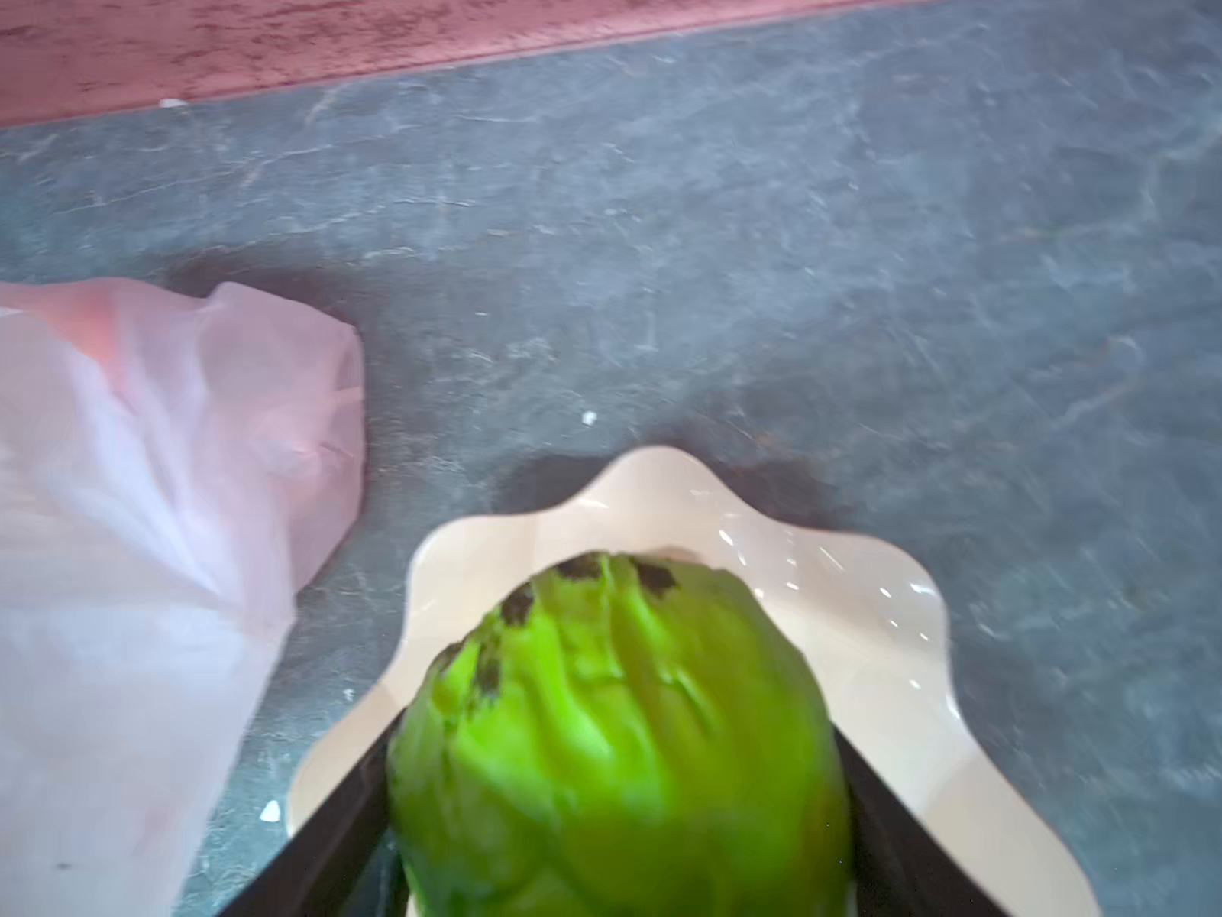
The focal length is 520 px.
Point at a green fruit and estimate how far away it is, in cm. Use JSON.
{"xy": [617, 772], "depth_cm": 6.3}
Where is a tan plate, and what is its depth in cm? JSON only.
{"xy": [846, 594], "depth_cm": 19.3}
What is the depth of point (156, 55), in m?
0.43
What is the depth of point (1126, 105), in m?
0.30
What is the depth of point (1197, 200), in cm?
27.4
